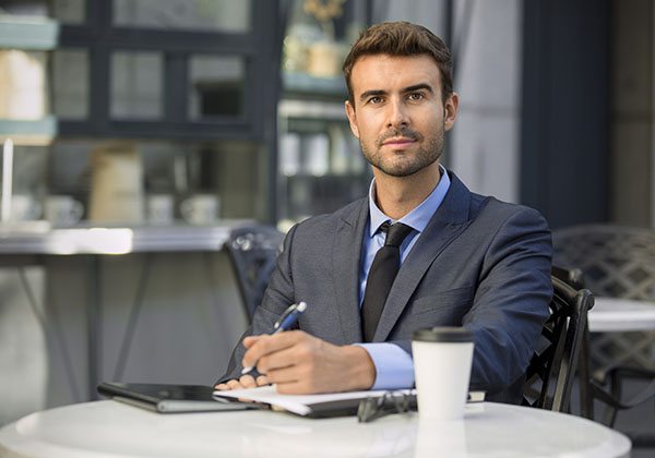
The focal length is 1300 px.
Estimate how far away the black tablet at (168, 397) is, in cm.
202.9
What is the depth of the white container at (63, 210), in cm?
573.0
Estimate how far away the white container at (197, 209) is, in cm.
609.8
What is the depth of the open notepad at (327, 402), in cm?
192.8
